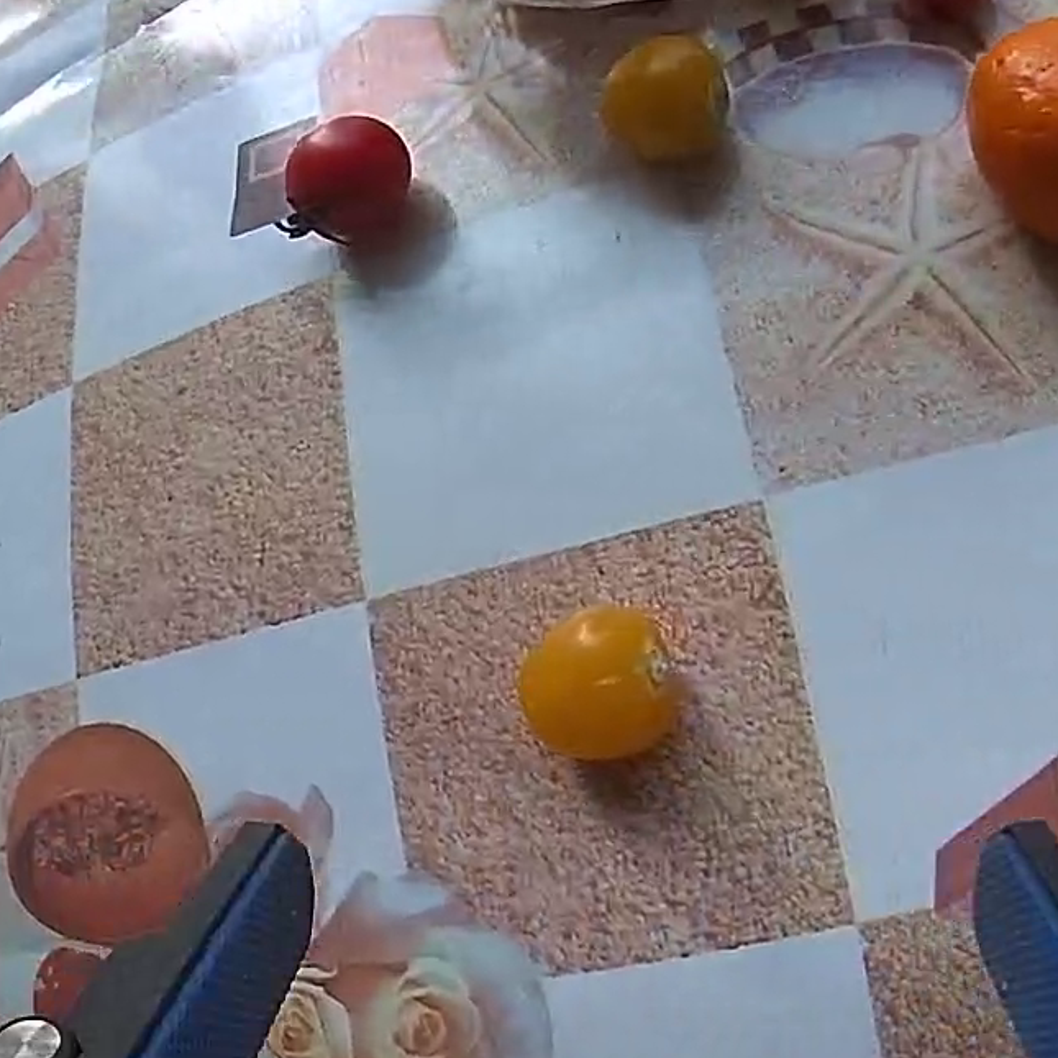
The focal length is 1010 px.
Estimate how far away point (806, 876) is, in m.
0.138
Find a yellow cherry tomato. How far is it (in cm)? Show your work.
Location: (601, 679)
Opposite edges: (572, 613), (626, 763)
Size in the image = sqrt((626 - 572)^2 + (763 - 613)^2) = 159 px
Physical size: about 2.2 cm
Distance from the camera = focal length * physical size / size in the image = 1010 * 2.2 / 159 = 14.0 cm
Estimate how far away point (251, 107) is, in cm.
19.4
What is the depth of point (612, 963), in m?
0.141
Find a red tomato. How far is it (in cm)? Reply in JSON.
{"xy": [346, 176], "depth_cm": 16.2}
